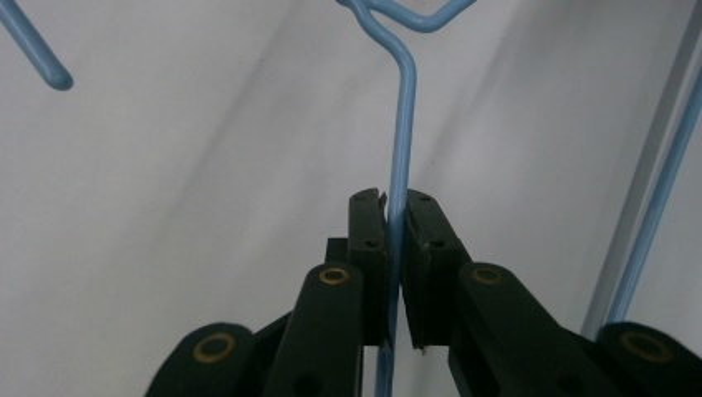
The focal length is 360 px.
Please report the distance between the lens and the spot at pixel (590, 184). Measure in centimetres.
12.8 cm.
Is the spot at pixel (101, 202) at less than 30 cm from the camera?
Yes.
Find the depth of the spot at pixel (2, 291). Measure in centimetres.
14.1 cm.
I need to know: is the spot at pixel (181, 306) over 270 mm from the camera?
No.
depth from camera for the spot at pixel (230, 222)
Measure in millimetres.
139 mm.
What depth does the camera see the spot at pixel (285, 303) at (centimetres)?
12.9 cm.
